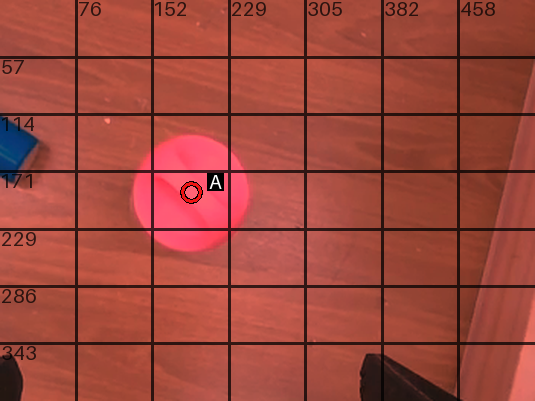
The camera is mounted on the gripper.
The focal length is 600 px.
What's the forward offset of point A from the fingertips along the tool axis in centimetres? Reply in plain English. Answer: Something like 7.4 centimetres.
